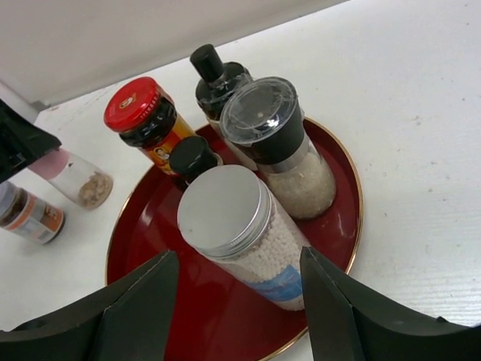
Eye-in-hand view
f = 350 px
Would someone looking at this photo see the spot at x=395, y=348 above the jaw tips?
no
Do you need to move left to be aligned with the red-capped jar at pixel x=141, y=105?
yes
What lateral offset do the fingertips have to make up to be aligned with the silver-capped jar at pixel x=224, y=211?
left 0.9 cm
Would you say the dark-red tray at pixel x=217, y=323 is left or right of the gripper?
left
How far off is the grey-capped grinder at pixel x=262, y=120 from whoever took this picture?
25.1 cm
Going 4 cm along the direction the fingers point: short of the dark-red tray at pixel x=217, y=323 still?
yes
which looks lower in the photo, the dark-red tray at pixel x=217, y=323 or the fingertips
the dark-red tray at pixel x=217, y=323
